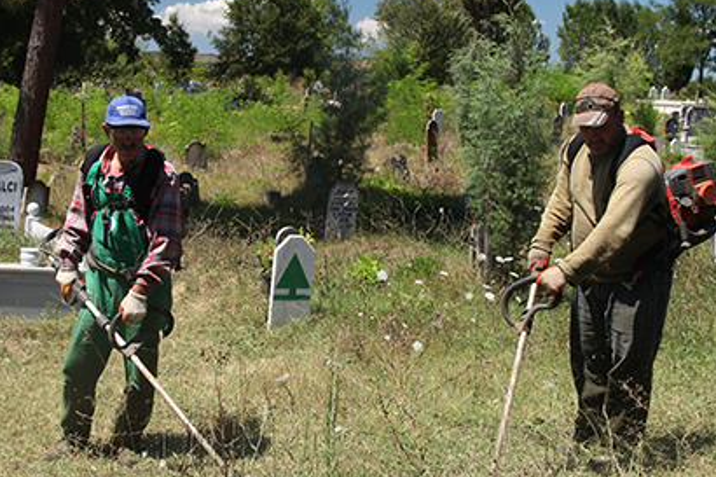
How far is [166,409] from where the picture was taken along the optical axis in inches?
236

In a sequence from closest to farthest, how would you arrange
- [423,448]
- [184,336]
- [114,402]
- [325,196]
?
[423,448] → [114,402] → [184,336] → [325,196]

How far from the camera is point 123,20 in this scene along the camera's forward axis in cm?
2543

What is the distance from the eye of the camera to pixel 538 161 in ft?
30.0

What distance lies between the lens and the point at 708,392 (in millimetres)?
6191

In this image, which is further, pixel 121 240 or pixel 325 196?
pixel 325 196

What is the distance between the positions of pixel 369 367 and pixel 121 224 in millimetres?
2418

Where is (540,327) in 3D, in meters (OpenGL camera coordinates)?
(1.43, -0.70, -7.68)

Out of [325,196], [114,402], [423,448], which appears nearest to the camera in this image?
[423,448]

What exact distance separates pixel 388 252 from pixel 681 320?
3612 millimetres

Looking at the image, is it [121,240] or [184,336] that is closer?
[121,240]

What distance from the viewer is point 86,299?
4911 mm

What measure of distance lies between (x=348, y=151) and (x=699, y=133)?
179 inches

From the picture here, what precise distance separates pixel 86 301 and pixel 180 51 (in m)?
27.6

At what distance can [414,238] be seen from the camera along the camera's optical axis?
37.5 feet

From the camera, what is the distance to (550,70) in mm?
15917

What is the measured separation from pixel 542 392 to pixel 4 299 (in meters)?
4.66

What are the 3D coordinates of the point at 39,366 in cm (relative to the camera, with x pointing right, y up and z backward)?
(-235, -94, -696)

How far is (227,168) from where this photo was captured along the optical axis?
17827mm

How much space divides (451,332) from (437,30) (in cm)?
2999

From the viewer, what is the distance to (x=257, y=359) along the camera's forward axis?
7195 millimetres

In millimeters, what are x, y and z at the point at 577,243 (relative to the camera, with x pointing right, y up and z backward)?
(1085, -27, -4863)

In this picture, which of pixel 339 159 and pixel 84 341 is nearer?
pixel 84 341
